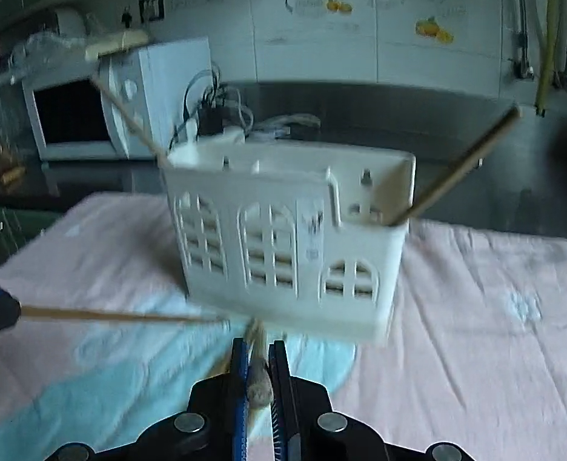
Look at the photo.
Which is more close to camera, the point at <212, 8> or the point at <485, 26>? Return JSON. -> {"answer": "point at <485, 26>"}
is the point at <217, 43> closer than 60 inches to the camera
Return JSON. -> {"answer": true}
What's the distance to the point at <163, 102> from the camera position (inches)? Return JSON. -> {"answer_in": 29.6}
